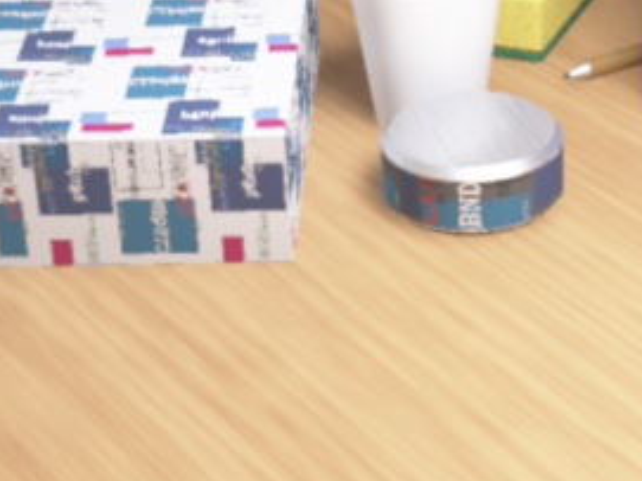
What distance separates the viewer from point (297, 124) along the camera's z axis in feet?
3.684

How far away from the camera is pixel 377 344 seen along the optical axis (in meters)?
1.022

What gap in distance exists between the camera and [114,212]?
107.7 centimetres

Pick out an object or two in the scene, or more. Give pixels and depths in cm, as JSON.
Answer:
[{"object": "box", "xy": [126, 107], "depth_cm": 108.3}]

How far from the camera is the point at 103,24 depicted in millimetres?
1162

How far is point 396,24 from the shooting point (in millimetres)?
1143
